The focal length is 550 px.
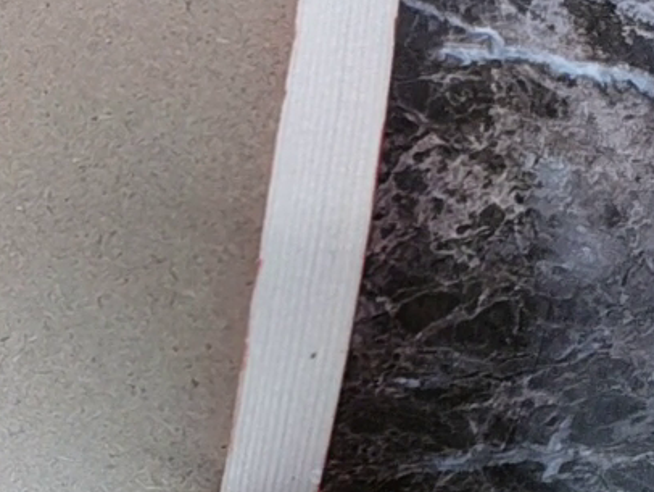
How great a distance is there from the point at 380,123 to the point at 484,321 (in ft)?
0.133

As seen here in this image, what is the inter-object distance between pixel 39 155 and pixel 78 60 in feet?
0.073

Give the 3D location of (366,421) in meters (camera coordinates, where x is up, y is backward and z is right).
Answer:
(-0.033, -0.100, 0.008)

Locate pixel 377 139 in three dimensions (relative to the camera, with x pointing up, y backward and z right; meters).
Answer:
(0.019, -0.098, 0.009)

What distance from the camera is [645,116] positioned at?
0.323ft

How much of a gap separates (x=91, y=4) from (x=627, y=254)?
12.2 cm

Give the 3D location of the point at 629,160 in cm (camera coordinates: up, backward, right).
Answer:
(1.7, -9.8, 6.0)

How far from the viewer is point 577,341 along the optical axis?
0.322ft

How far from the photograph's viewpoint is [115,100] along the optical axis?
105 mm

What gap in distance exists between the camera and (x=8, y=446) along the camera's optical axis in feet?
0.329

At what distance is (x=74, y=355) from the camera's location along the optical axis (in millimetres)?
102

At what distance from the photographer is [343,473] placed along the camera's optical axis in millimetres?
100

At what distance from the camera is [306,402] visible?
0.314ft

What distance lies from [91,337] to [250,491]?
4.4 centimetres

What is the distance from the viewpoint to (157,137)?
0.105 meters

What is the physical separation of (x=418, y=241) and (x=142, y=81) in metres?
0.063

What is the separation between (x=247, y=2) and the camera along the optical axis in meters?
0.105
